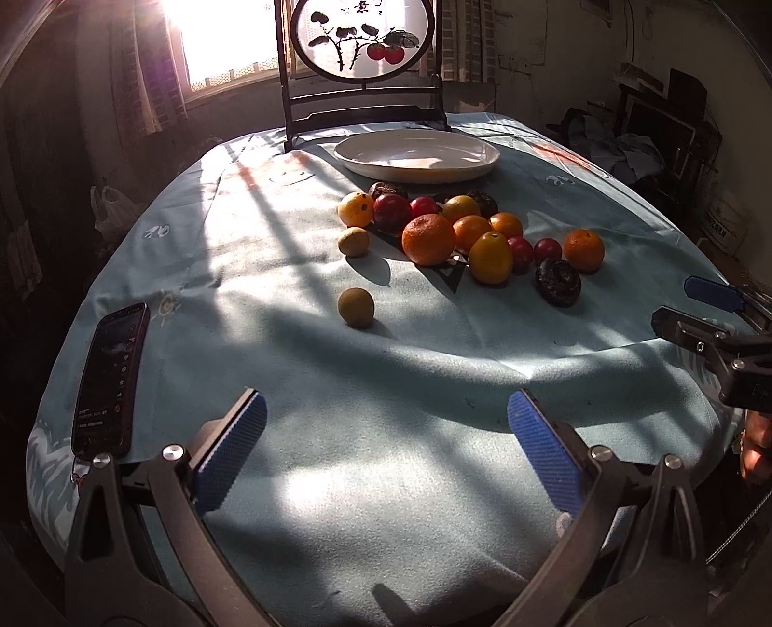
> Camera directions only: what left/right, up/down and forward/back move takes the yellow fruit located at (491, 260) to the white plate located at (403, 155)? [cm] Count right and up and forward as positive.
[-5, 22, 23]
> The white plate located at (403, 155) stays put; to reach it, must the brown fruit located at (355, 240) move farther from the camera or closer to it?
farther
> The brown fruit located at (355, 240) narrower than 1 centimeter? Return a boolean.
False
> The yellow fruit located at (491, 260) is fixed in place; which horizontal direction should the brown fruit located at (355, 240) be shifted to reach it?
right
